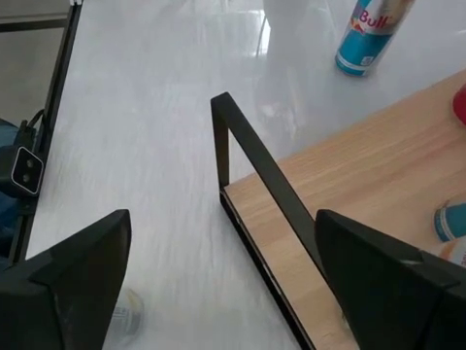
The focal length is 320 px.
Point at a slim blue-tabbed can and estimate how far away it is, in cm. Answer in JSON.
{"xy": [377, 17], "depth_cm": 32.8}
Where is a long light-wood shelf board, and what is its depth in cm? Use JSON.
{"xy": [385, 170], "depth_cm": 28.9}
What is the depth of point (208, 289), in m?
0.306
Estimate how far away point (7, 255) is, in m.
0.528
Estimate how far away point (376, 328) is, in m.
0.081
